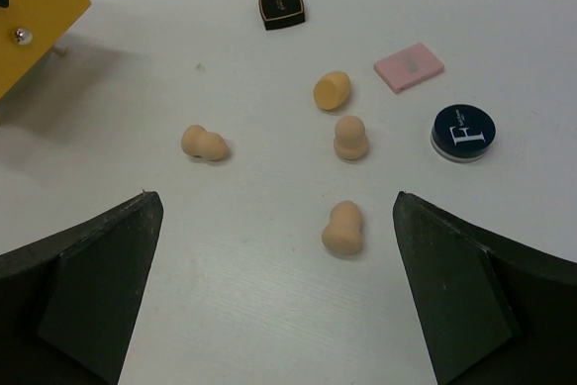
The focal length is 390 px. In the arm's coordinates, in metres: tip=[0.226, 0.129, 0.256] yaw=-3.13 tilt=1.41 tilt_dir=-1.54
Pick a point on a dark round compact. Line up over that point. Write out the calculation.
Dark round compact: at (463, 130)
Where the gripper would land: (318, 310)
Gap right in the image ≈ 0.168 m
Gap up in the image ≈ 0.175 m
Image right, in the arm's axes = (cos(yaw), sin(yaw)) = (cos(-3.13), sin(-3.13)) = (-1.000, -0.012)
Image up, in the arm's axes = (-sin(yaw), cos(yaw)) = (0.012, -1.000)
Move = gap right × image right + gap up × image up = 0.168 × (-1.000, -0.012) + 0.175 × (0.012, -1.000) = (-0.166, -0.177) m
New position = tip + move = (0.226, 0.129) + (-0.166, -0.177) = (0.060, -0.048) m
Distance to move = √((-0.166)² + (-0.177)²) = 0.243 m
Lined up already (within 0.02 m)? 0.243 ≥ 0.02, so no
